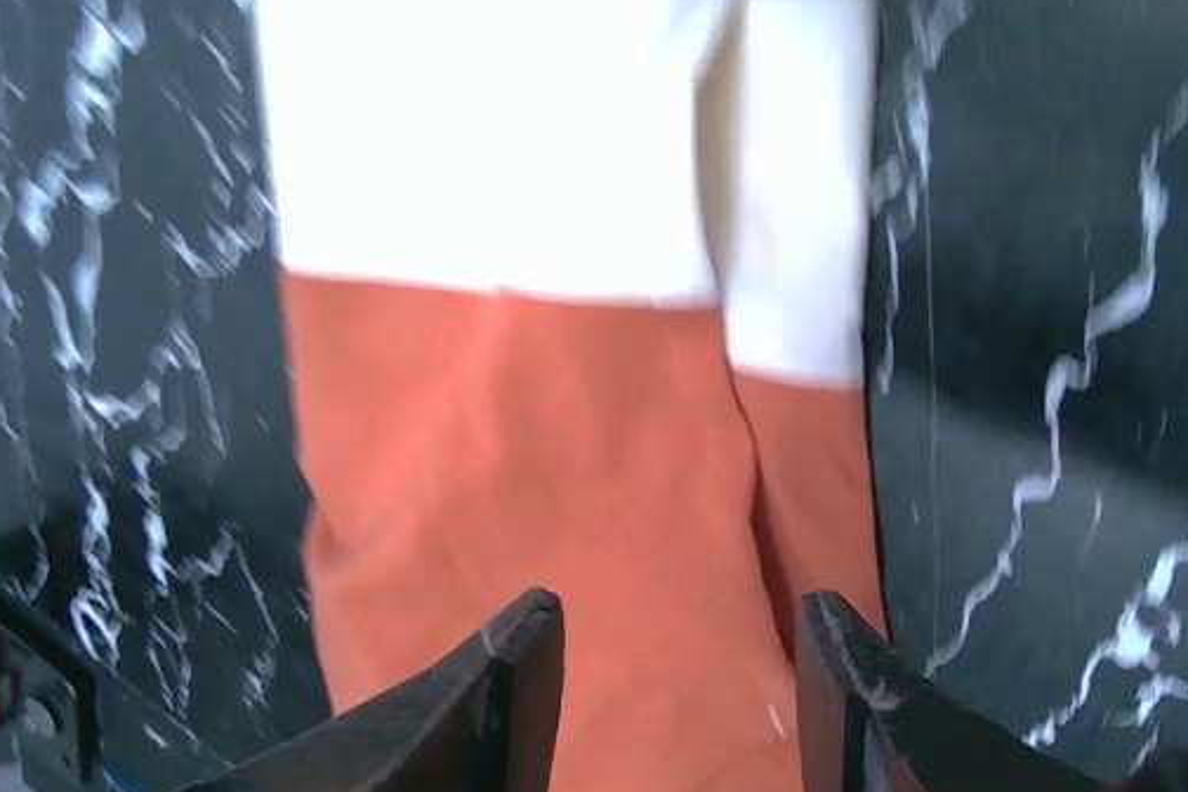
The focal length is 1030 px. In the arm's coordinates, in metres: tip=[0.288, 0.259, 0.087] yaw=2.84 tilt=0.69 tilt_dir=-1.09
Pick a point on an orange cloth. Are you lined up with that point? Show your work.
Orange cloth: pixel (540, 444)
Spot straight below the gripper: (882, 439)
Gap right in the picture ≈ -0.087 m
Gap up in the picture ≈ -0.014 m
Picture right, in the arm's axes = (cos(yaw), sin(yaw)) = (cos(2.84), sin(2.84)) = (-0.955, 0.297)
Picture up, in the arm's axes = (-sin(yaw), cos(yaw)) = (-0.297, -0.955)
Move = gap right × picture right + gap up × picture up = -0.087 × (-0.955, 0.297) + (-0.014) × (-0.297, -0.955) = (0.087, -0.012) m
Target = tip + move = (0.288, 0.259) + (0.087, -0.012) = (0.375, 0.247) m
Distance to move = √(0.087² + (-0.012)²) = 0.088 m
Lined up (within 0.02 m)? 0.088 ≥ 0.02, so no
